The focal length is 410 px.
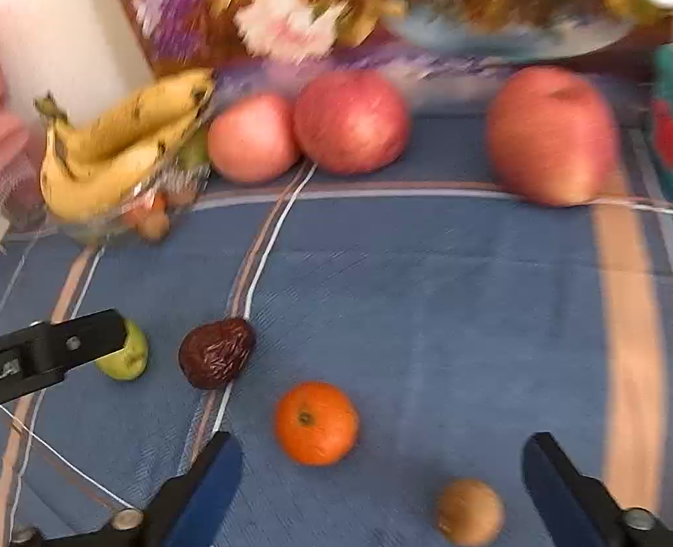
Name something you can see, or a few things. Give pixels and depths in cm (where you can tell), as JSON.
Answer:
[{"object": "date", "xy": [217, 352], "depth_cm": 19.8}, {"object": "grape", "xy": [125, 354]}, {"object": "brown longan", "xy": [470, 513], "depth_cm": 12.1}]

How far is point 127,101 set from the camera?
0.874 feet

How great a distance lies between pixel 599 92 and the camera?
0.723ft

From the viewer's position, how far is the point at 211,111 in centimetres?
29.7

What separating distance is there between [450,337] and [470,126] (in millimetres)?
170

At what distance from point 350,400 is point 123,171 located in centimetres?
24.2

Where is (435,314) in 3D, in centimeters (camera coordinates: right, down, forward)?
(4.7, 1.9, 18.9)

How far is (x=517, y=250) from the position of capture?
0.193 m

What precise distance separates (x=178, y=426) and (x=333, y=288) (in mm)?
119

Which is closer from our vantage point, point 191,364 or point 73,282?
point 191,364

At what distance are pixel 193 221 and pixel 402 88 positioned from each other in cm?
18.9

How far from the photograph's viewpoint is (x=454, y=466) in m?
0.148

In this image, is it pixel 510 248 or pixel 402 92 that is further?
pixel 402 92

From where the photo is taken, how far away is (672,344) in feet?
0.443

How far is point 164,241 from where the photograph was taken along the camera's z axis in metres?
0.304

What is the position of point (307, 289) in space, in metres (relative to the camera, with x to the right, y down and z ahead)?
(-0.016, 0.009, 0.224)

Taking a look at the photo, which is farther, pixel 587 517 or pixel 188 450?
pixel 188 450

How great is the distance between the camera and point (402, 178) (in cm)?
25.3
